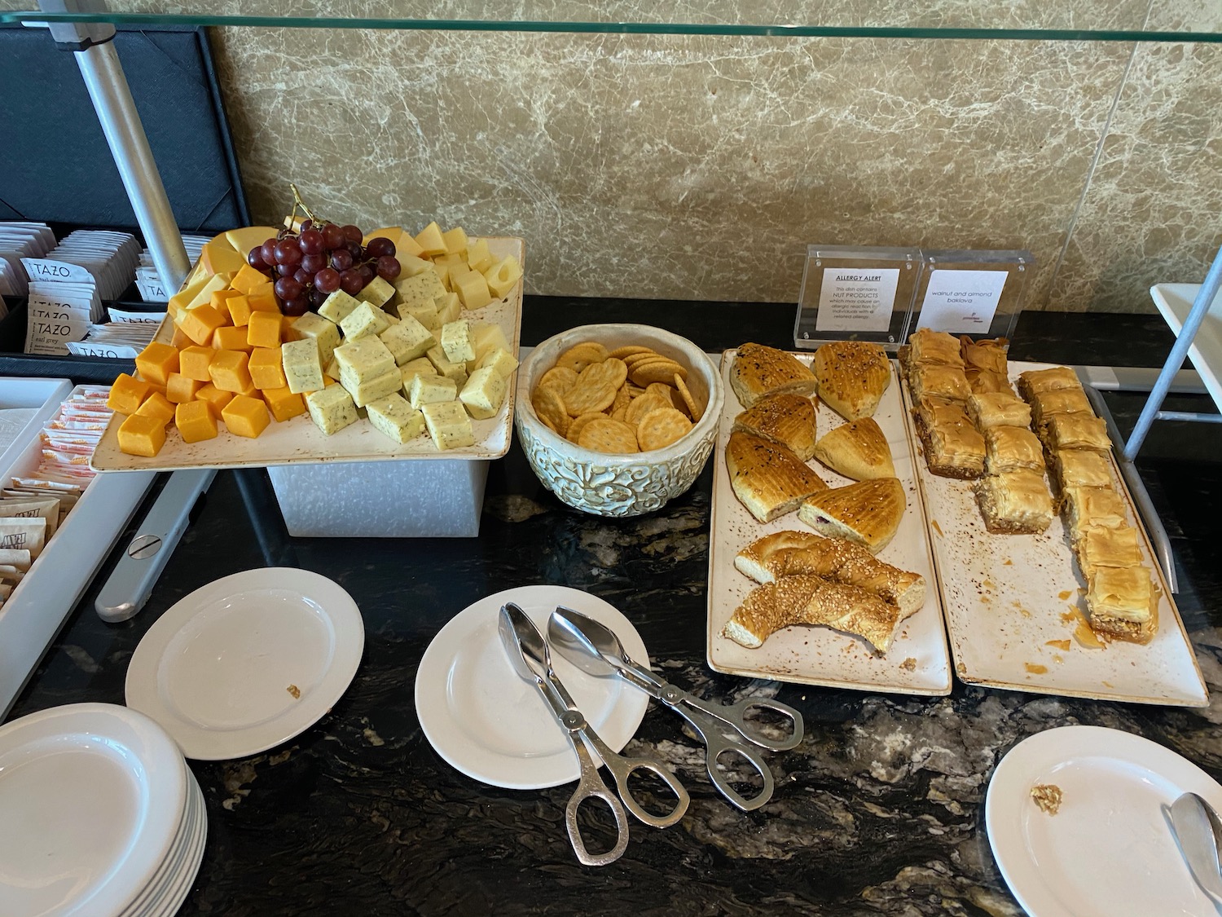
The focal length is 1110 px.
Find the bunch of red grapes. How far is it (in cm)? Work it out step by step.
Location: (322, 263)
Edges: (252, 266), (393, 256)
Apparent size = sqrt((393 - 252)^2 + (266 - 256)^2) = 141 px
Physical size: about 11.4 cm
Depth = focal length * physical size / apparent size = 1110 * 11.4 / 141 = 89.7 cm
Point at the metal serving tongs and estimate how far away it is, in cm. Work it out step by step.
Location: (577, 731)
Edges: (501, 606), (626, 846)
Apparent size = sqrt((626 - 501)^2 + (846 - 606)^2) = 271 px
Physical size: about 19.5 cm
Depth = focal length * physical size / apparent size = 1110 * 19.5 / 271 = 79.9 cm
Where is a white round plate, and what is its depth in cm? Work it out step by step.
Location: (513, 706)
Edges: (415, 708), (648, 664)
Apparent size = sqrt((648 - 415)^2 + (708 - 664)^2) = 237 px
Physical size: about 17.3 cm
Depth = focal length * physical size / apparent size = 1110 * 17.3 / 237 = 81.0 cm
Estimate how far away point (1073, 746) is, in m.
0.783
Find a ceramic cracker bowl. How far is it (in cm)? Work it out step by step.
Location: (620, 469)
Edges: (529, 461), (723, 390)
Apparent size = sqrt((723 - 529)^2 + (461 - 390)^2) = 207 px
Physical size: about 16.5 cm
Depth = focal length * physical size / apparent size = 1110 * 16.5 / 207 = 88.5 cm
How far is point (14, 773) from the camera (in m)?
0.734
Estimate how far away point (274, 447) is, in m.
0.835
